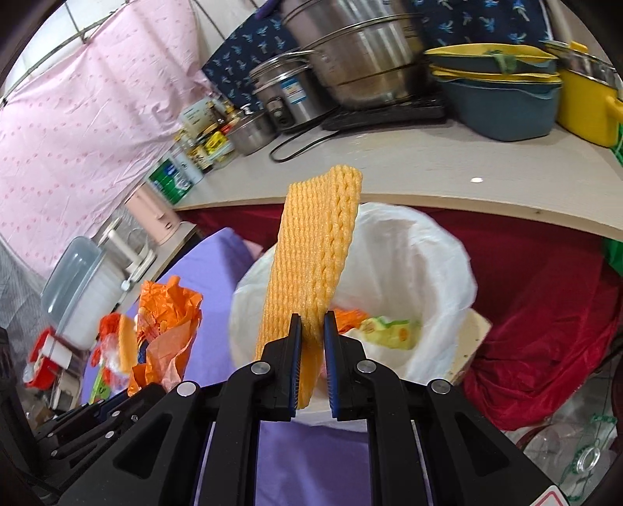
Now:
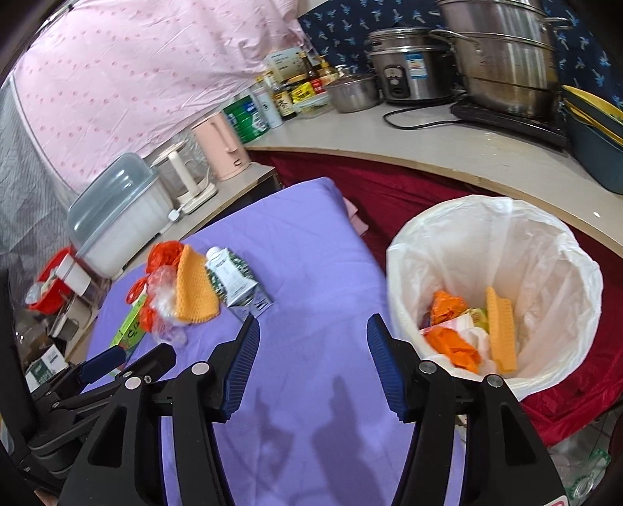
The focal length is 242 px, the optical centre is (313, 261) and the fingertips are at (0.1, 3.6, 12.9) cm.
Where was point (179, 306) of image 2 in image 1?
[122, 363]
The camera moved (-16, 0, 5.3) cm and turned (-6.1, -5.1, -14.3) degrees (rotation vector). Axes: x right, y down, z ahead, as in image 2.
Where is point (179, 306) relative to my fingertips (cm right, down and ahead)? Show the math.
Same point in image 1: (122, 363)
Lens distortion: too large to triangulate
Estimated depth: about 29.8 cm
Right of the camera: about -18.9 cm
Down from the camera: about 6.4 cm
Offset = (right, down, depth) - fingertips = (-18.9, 6.4, 29.8) - (0.1, 3.6, 12.9) = (-19.0, 2.8, 16.9) cm
Between the fingers? no
